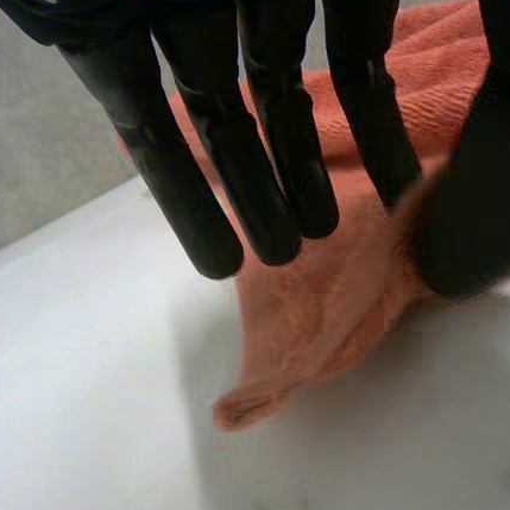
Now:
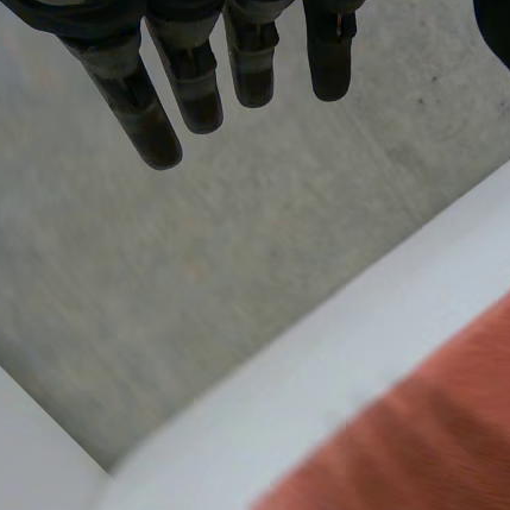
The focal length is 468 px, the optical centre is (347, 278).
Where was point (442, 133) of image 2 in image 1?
out of view
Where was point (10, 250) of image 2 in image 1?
out of view
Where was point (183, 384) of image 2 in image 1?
[56, 189]
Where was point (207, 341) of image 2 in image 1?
[89, 143]
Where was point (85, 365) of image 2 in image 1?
out of view
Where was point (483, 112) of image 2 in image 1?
out of view
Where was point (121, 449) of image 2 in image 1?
out of view
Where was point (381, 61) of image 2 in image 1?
out of view
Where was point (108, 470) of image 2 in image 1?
out of view
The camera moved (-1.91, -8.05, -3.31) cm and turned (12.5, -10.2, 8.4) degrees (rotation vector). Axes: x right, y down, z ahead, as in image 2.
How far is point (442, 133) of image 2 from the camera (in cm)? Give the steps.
Same point in image 1: out of view, so can't triangulate
Depth ≈ 69.4 cm
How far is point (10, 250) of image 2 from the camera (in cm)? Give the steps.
Same point in image 1: out of view, so can't triangulate
Depth ≈ 56.8 cm
